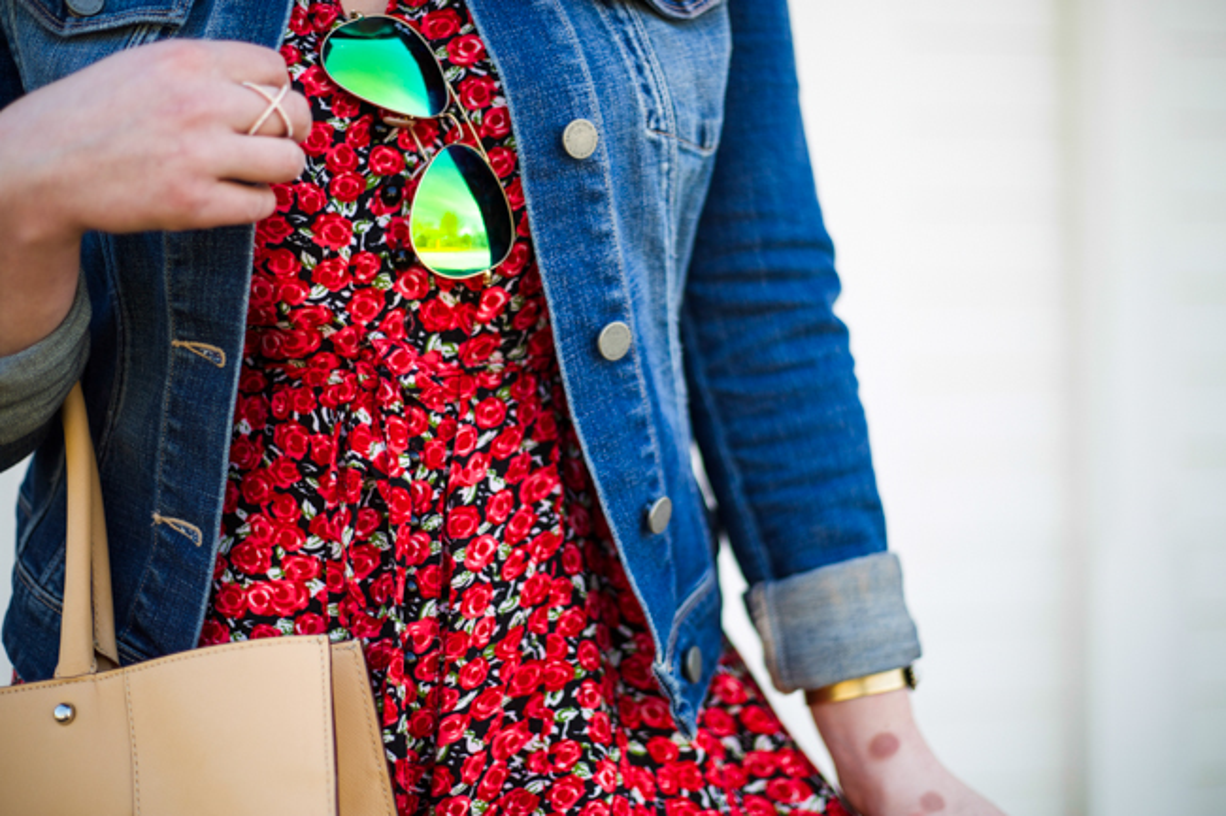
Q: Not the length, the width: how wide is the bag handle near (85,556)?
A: 0.018 m
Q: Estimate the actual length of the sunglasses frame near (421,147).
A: 0.127 m
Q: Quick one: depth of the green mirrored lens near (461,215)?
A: 0.402 m
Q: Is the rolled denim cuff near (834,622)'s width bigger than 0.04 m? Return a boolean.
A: true
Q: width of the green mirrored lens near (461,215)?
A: 0.058 m
